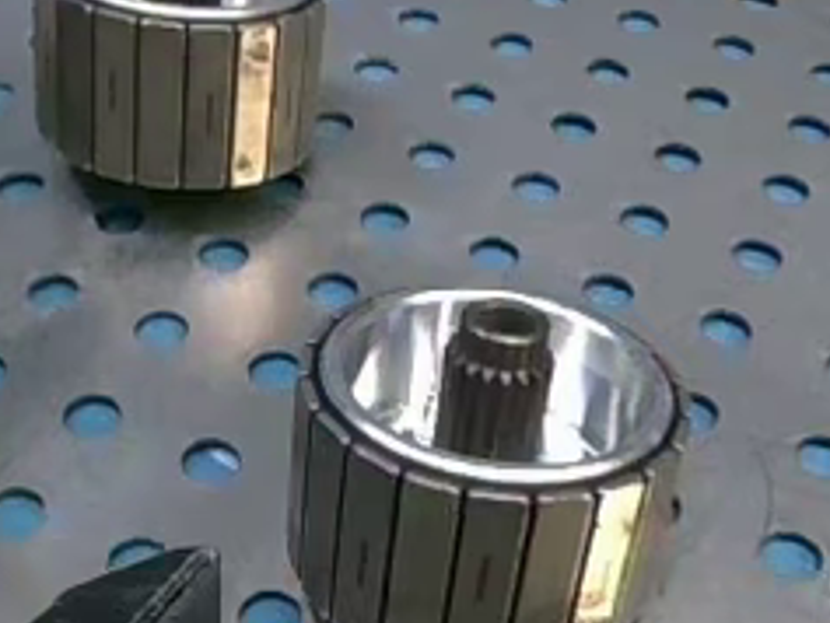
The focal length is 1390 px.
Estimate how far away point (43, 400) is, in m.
0.156
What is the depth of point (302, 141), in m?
0.179
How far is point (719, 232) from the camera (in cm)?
18.1
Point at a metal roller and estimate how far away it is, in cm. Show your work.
Pixel: (485, 432)
Opposite edges: (295, 453), (671, 516)
Span in pixels = √((671 - 295)² + (516 - 453)²) = 381 px
True span ≈ 3.5 cm
Distance from the camera = focal length · true span / span in pixels = 1390 · 3.5 / 381 = 12.8 cm
